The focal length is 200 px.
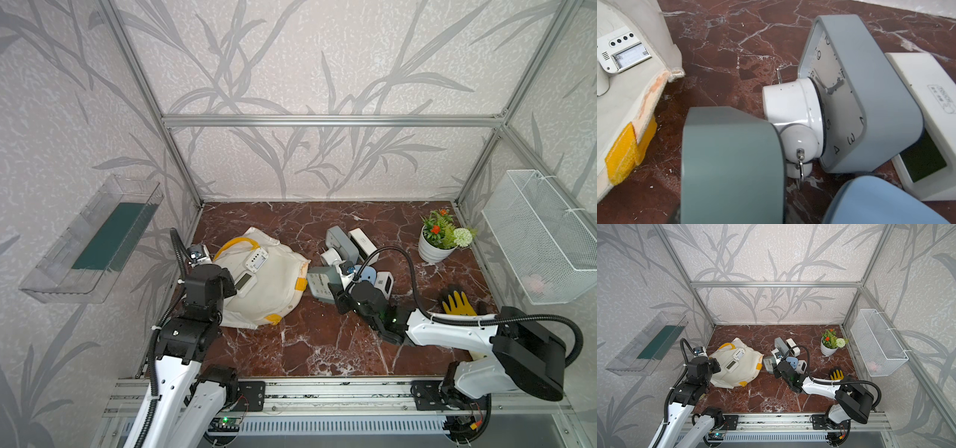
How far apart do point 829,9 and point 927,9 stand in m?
0.187

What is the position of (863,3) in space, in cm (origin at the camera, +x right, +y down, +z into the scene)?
(16.7, -20.3, 44.2)

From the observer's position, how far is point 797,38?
0.372 meters

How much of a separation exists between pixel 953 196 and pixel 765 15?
35.7 cm

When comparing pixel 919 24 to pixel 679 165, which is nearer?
pixel 679 165

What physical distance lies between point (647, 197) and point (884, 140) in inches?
9.18

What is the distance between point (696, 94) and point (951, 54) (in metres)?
0.393

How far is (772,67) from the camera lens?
330 mm

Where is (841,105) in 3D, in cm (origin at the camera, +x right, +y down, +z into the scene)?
(6.1, -0.7, 22.4)

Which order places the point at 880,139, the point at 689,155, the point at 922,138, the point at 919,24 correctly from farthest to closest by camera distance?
the point at 919,24, the point at 922,138, the point at 880,139, the point at 689,155

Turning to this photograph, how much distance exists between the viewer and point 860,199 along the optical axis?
0.200 metres

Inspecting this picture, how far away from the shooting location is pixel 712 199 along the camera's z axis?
0.072m

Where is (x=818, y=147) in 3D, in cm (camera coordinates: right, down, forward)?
(3.3, 2.8, 19.0)

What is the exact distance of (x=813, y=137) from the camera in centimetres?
18.6

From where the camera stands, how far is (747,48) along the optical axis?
13.79 inches

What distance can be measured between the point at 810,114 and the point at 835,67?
0.211 feet

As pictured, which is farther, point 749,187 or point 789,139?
point 789,139

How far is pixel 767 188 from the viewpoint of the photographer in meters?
0.078

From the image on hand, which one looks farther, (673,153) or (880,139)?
(673,153)

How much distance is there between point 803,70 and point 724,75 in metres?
0.120

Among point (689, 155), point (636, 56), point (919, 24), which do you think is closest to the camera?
point (689, 155)

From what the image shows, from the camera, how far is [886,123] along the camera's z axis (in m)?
0.170

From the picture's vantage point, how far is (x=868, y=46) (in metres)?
0.209
